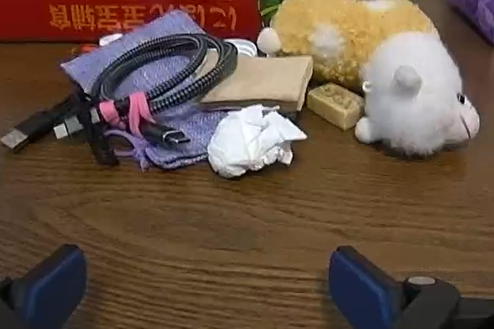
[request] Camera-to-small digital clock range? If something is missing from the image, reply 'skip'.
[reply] skip
[request] Where in the image can you see a red cardboard box? If something is missing from the image, reply 'skip'.
[reply] (141, 1)
[request] Locate the small soap-like block and estimate the distance from the camera (inches). If something is missing from the image, reply 'skip'.
[reply] (334, 105), 10.7 inches
[request] Say the depth of the yellow-white plush toy @ (383, 61). If something is missing from the image, reply 'skip'.
[reply] 9.7 inches
[request] Where in the image can you see the tan pouch? If something is missing from the image, reply 'skip'.
[reply] (262, 81)
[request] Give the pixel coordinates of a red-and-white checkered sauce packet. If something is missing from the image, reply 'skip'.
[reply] skip
